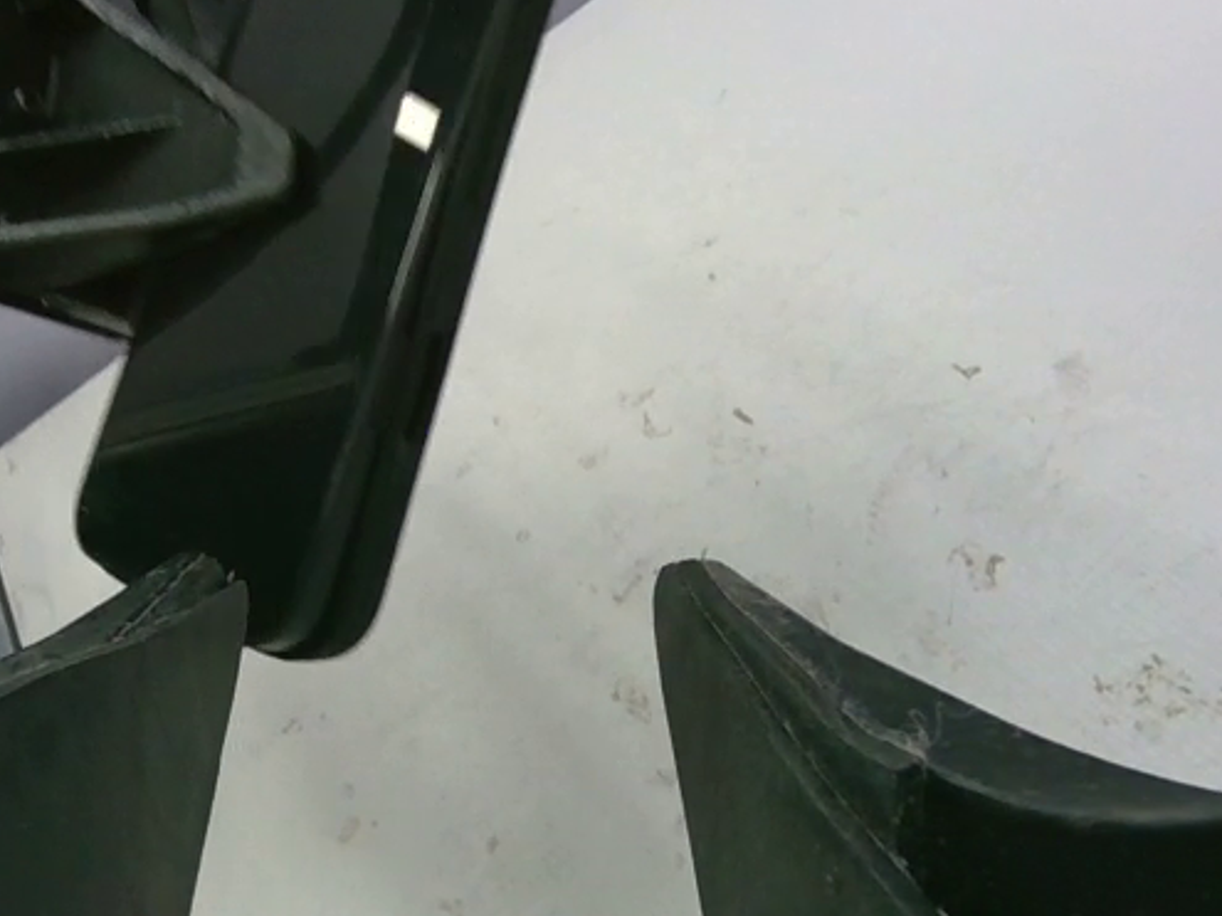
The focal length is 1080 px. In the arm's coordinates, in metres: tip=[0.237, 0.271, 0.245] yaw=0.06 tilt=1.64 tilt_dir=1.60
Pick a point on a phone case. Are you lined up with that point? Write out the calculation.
Phone case: pixel (319, 272)
Spot straight below the gripper: below the image
Gap right in the image ≈ -0.021 m
Gap up in the image ≈ 0.065 m
Image right, in the arm's axes = (cos(yaw), sin(yaw)) = (cos(0.06), sin(0.06)) = (0.998, 0.060)
Image up, in the arm's axes = (-sin(yaw), cos(yaw)) = (-0.060, 0.998)
Move = gap right × image right + gap up × image up = -0.021 × (0.998, 0.060) + 0.065 × (-0.060, 0.998) = (-0.025, 0.064) m
Goal = tip + move = (0.237, 0.271) + (-0.025, 0.064) = (0.212, 0.335) m
Length of the move = √((-0.025)² + 0.064²) = 0.069 m
Lined up (within 0.02 m)? 0.069 ≥ 0.02, so no
